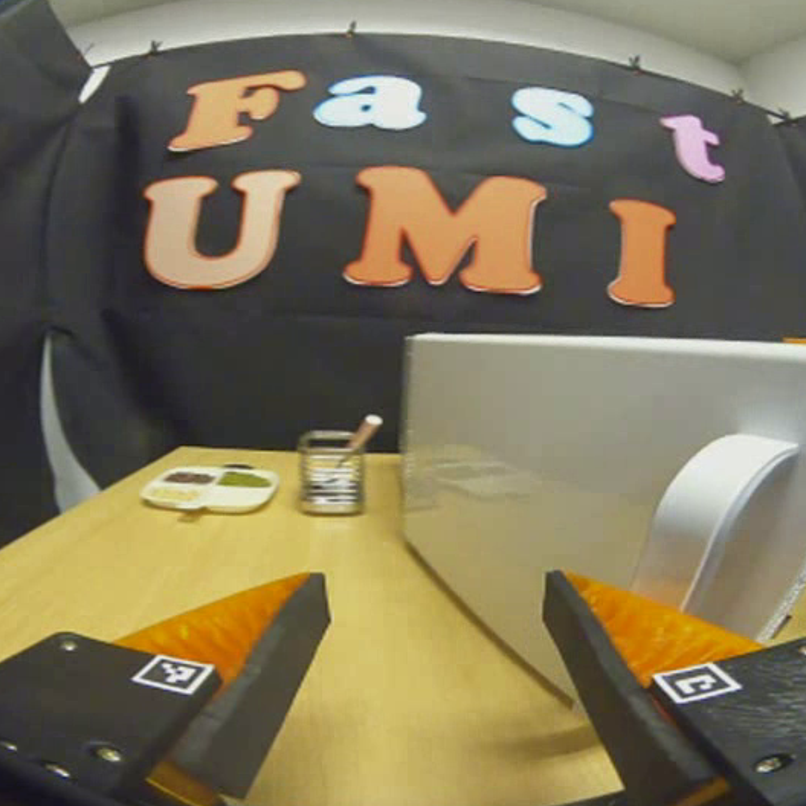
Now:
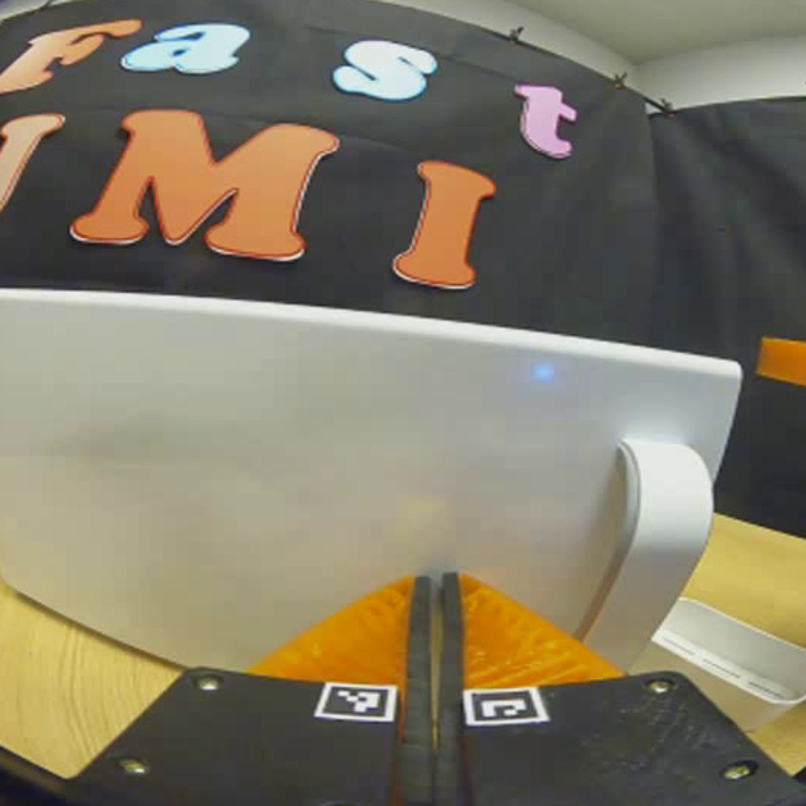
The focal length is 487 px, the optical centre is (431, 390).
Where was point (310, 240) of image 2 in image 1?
[544, 275]
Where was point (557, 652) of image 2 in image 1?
moved
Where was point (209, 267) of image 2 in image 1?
[470, 303]
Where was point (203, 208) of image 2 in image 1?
[454, 253]
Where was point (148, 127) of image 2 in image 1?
[383, 183]
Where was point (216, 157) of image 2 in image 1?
[451, 209]
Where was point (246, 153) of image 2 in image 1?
[474, 204]
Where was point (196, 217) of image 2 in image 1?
[449, 261]
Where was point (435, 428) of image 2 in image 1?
[736, 396]
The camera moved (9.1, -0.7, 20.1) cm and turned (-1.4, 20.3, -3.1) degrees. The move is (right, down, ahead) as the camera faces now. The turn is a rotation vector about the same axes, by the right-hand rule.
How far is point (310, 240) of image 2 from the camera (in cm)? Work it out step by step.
In image 1: (544, 275)
Lens distortion: too large to triangulate
Depth: about 73.1 cm
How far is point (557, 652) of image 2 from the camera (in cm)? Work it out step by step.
In image 1: it moved, so can't triangulate
Depth: about 8.8 cm
